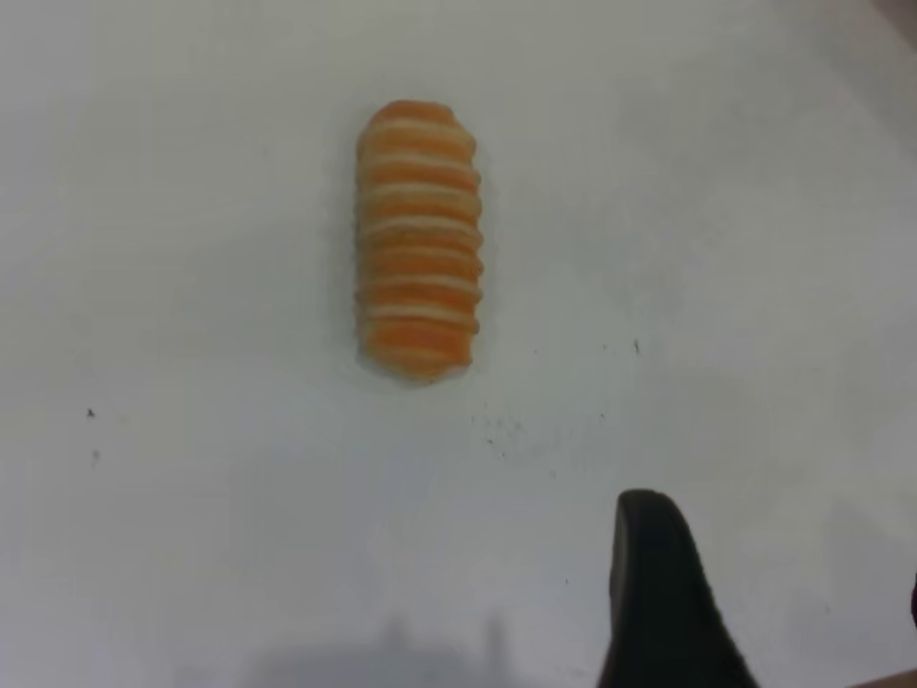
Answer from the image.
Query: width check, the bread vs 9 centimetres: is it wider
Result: No.
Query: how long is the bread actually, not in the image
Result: Around 13.5 centimetres, longest side.
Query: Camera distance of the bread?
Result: Its depth is about 40.1 centimetres.
